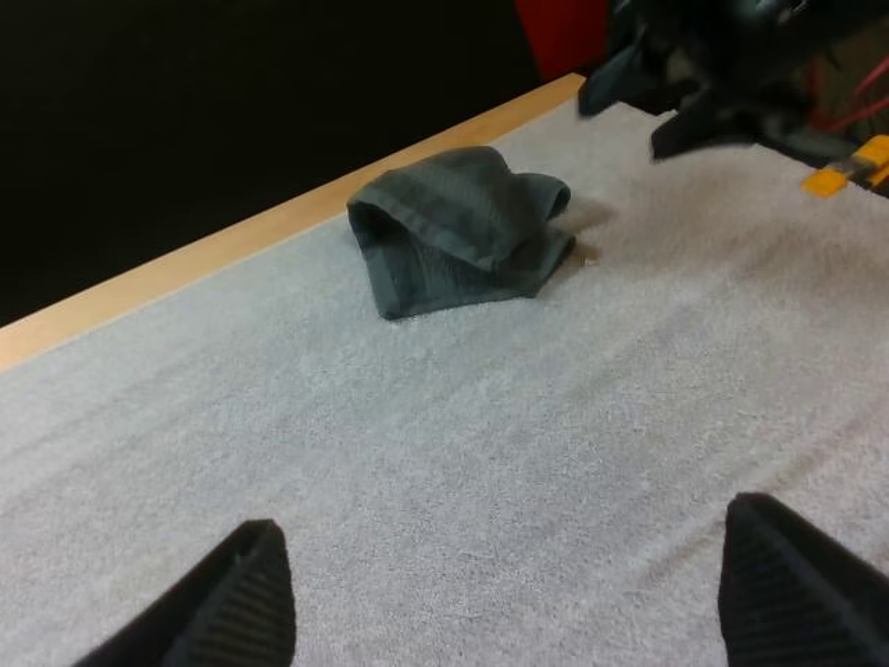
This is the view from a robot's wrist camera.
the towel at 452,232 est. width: 6 inches
